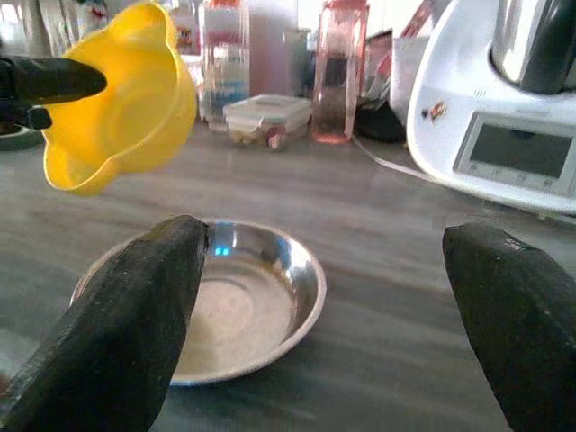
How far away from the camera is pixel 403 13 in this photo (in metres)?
0.64

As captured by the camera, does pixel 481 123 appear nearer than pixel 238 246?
No

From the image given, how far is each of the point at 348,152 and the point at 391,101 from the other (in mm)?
153

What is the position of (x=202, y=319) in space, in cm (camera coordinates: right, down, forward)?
(-5.6, 7.4, 24.9)

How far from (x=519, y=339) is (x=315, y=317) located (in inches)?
6.01

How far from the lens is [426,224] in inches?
15.29

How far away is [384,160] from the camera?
55.2 centimetres

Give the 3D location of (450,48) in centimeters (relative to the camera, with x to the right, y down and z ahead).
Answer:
(22.6, -22.2, 49.3)

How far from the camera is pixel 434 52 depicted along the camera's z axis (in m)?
0.50

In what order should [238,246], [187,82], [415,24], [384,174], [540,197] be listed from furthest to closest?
1. [415,24]
2. [384,174]
3. [540,197]
4. [238,246]
5. [187,82]

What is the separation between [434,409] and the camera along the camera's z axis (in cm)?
20.0

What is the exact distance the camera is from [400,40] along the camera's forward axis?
24.53 inches

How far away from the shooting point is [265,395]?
20.5 cm

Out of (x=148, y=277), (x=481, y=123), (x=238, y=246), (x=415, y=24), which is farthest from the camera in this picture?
(x=415, y=24)

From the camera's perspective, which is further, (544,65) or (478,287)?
(544,65)

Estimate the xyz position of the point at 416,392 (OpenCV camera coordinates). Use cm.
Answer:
(7.6, 10.6, 20.9)

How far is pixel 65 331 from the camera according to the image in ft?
0.18

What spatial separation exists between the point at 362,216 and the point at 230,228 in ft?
0.51

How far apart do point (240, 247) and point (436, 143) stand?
0.975ft

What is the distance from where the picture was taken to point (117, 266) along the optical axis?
6.7cm

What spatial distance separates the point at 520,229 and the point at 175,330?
417mm

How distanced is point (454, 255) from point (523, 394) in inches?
1.40

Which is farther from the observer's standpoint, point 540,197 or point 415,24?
point 415,24
